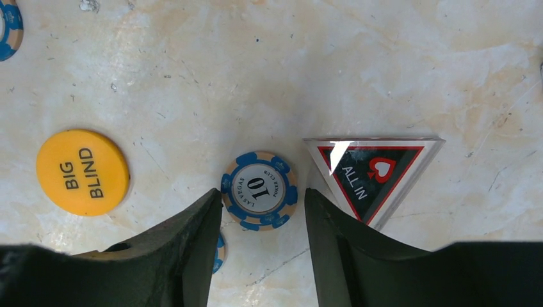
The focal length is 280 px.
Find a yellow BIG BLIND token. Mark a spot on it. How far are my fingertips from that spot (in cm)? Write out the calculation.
Where the fingertips would meet: pixel (264, 193), depth ~ 14.9 cm
Yellow BIG BLIND token: pixel (82, 171), depth ~ 14.7 cm
Forward = object depth - fingertip depth = 14.7 - 14.9 = -0.2 cm
Right of the fingertips ~ -9.7 cm
Down from the fingertips ~ -1.2 cm
Straight-line distance = sqrt(forward**2 + right**2 + down**2) = sqrt((-0.2)**2 + (-9.7)**2 + (-1.2)**2) = 9.8 cm
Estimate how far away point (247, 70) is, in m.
0.137
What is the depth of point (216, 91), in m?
0.139
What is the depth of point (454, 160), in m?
0.146
